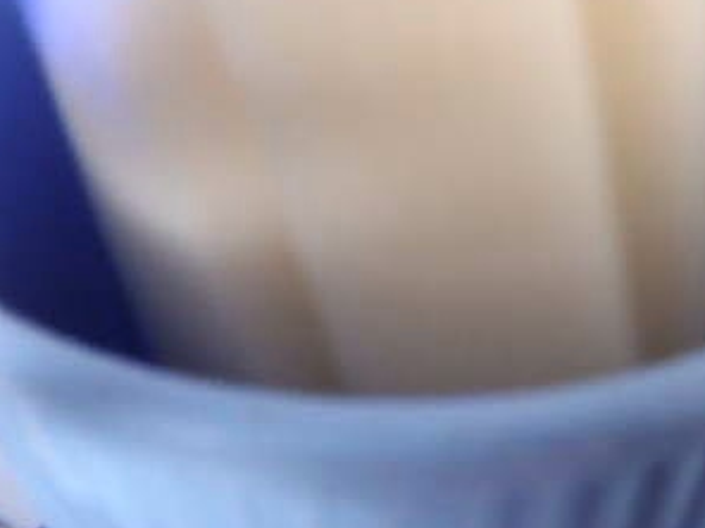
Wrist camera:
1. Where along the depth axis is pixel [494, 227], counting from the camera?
10.0 cm
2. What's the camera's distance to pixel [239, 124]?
10.3 cm
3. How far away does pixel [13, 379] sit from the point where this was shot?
6.3 cm
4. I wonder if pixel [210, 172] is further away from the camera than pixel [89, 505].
yep
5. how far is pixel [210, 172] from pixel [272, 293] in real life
1.3 cm
